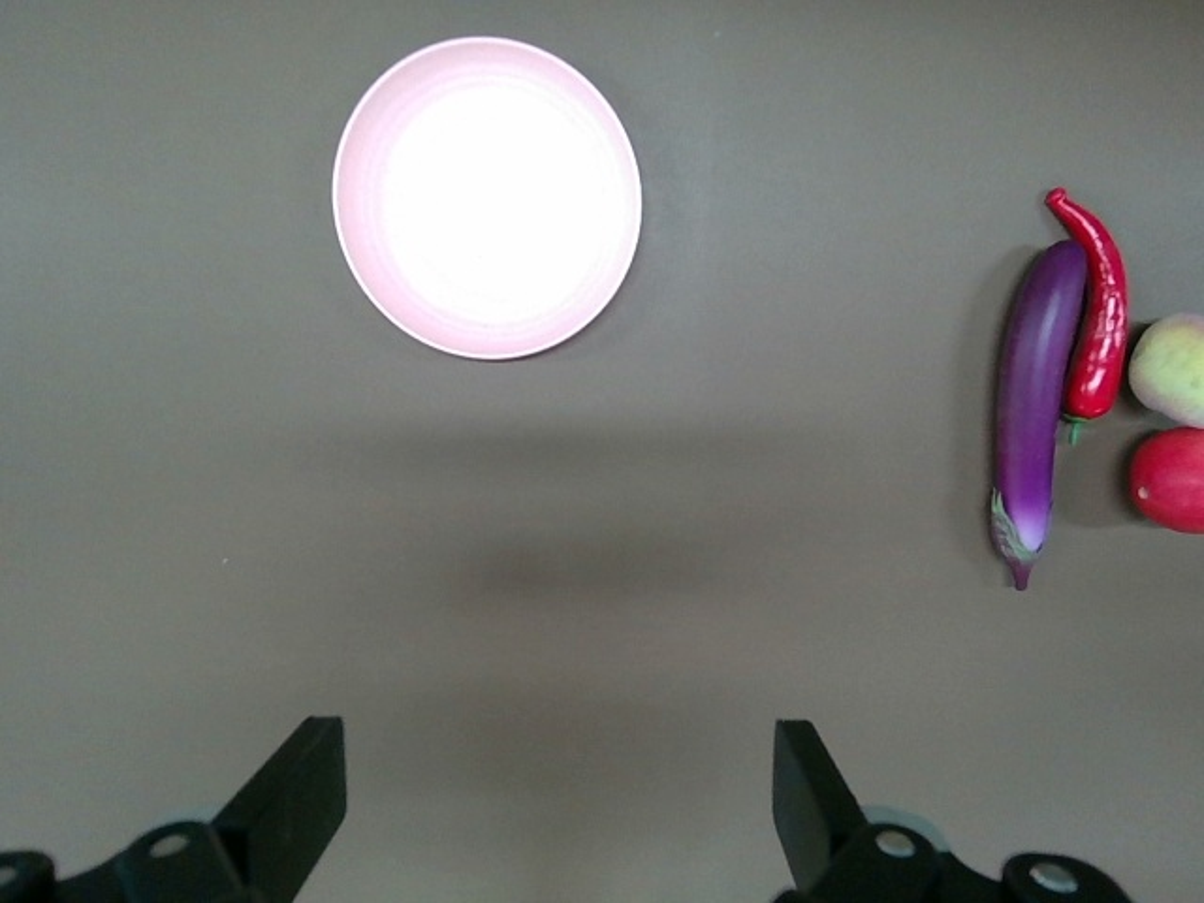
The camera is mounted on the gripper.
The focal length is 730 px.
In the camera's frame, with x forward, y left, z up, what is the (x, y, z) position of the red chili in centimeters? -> (50.1, -34.0, 6.8)
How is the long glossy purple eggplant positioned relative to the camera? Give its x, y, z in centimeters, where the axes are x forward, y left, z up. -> (48.6, -29.3, 9.1)
